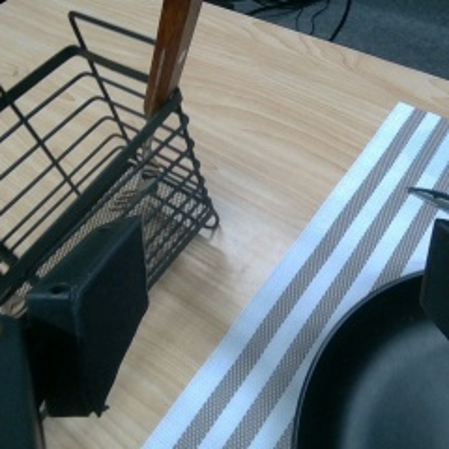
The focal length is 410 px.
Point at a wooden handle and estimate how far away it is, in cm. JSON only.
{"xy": [176, 32], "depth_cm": 15.0}
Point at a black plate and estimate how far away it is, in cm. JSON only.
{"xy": [395, 395], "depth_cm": 22.1}
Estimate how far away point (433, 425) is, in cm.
21.2
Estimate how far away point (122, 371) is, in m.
0.249
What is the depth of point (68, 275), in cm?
7.0
